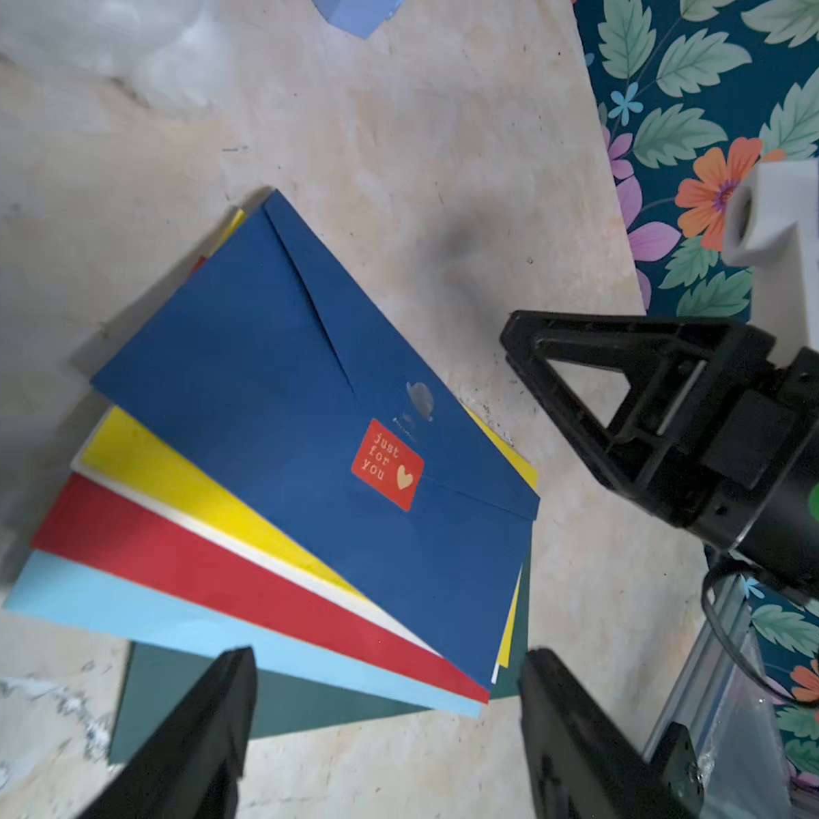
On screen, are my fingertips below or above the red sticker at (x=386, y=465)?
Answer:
The fingertips appear below the red sticker at (x=386, y=465) in the photo.
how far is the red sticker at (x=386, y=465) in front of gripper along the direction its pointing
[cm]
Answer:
Looks like 11.6 centimeters.
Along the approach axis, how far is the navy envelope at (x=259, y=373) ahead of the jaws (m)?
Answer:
About 0.102 meters along the axis.
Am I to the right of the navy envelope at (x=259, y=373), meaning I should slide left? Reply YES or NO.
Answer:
YES
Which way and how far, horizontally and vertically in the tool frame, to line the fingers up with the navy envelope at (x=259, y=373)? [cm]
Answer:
It's 5.3 centimeters left and 2.0 centimeters up.
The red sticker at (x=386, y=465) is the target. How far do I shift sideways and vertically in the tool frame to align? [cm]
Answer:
Shift 0.5 centimeters left and 2.8 centimeters down.
